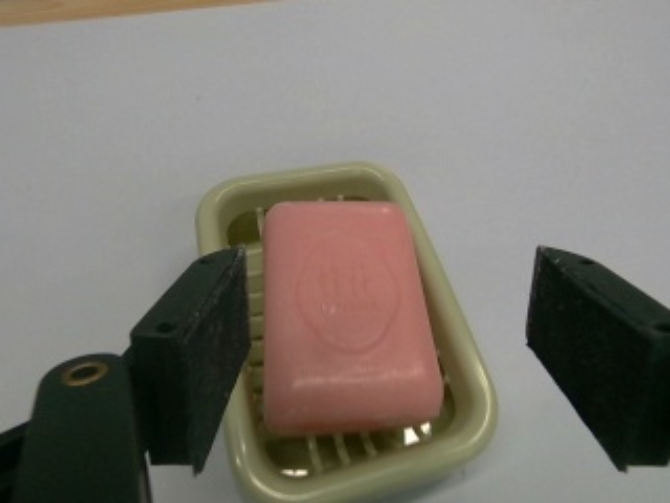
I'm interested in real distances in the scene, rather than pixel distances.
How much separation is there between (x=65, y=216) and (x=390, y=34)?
8.89 inches

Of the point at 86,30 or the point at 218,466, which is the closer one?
the point at 218,466

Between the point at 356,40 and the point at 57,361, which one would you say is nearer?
the point at 57,361

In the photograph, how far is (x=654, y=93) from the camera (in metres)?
0.29

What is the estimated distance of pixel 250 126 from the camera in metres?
0.24

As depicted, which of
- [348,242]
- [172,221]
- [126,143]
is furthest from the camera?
[126,143]

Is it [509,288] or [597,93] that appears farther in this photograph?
[597,93]

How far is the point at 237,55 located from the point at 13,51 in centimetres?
12.5

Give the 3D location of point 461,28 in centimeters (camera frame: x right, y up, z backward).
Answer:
(8.8, 15.5, -31.3)

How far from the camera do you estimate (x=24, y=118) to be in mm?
230

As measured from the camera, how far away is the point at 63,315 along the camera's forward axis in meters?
0.17

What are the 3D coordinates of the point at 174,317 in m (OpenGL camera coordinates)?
(-0.026, -0.011, -0.073)

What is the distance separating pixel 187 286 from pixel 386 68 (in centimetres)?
23.8

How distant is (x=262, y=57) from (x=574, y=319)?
0.809 feet

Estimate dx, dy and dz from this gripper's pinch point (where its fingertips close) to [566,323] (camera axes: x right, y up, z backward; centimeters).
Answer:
(3.3, -0.7, 2.6)

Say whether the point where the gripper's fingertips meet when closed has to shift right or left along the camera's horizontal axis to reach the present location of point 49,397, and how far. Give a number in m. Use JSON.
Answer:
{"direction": "left", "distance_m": 0.051}

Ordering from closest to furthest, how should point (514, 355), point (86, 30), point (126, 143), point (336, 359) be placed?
point (336, 359) < point (514, 355) < point (126, 143) < point (86, 30)

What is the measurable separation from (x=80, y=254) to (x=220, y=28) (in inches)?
6.93

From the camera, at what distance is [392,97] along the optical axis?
26.4 cm

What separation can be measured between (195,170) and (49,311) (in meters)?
0.09

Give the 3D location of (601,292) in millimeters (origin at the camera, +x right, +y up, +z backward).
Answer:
(47, -7, -79)

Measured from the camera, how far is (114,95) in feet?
0.80

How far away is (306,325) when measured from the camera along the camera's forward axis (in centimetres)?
13.2

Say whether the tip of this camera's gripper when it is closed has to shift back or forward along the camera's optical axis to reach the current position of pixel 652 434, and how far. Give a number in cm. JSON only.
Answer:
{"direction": "back", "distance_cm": 4.2}

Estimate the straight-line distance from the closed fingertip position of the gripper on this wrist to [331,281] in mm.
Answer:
31

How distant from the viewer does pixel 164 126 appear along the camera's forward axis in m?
0.23

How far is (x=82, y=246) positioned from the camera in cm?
19.3
